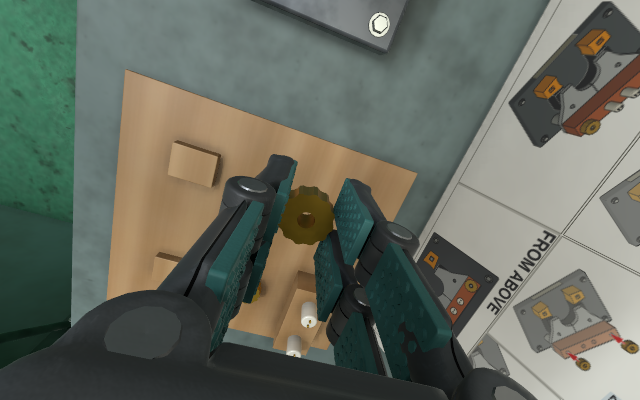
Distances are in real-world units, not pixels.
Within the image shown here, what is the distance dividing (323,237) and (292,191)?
28 mm

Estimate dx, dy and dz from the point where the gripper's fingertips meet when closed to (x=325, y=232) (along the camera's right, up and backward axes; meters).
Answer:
(0.009, -0.003, -0.008)

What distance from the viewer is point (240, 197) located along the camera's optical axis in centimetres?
7.9

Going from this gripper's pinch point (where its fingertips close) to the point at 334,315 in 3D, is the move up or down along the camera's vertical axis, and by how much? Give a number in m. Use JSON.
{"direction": "down", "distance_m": 0.031}

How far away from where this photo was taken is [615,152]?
0.180m

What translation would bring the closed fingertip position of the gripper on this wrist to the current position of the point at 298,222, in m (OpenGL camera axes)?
(-0.004, 0.002, -0.008)

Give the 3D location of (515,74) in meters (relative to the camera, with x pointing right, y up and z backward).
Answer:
(0.162, 0.104, -0.229)

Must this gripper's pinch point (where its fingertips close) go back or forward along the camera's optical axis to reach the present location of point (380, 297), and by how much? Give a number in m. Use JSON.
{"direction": "back", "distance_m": 0.047}

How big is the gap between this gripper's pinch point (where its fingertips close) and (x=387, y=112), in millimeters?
164

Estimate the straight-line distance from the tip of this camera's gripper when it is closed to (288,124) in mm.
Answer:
146

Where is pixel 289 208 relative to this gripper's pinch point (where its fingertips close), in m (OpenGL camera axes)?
(-0.008, 0.009, -0.003)

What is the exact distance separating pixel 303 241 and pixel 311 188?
0.088 ft

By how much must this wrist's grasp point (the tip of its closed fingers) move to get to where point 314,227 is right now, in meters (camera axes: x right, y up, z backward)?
(0.004, 0.000, -0.007)

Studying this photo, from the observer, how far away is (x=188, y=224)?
0.281 metres

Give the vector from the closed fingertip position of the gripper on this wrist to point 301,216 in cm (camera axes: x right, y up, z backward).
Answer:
(-0.3, 0.5, -1.7)

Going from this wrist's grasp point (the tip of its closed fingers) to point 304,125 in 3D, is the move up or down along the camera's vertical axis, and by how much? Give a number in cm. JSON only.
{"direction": "up", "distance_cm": 8.1}

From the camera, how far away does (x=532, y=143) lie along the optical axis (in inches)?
8.53

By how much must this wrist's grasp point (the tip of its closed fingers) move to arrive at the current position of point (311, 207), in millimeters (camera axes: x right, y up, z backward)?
(3, 10, -3)

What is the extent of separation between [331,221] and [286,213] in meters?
0.022

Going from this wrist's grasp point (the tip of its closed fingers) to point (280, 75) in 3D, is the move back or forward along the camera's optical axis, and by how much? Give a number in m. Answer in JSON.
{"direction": "forward", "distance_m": 0.103}
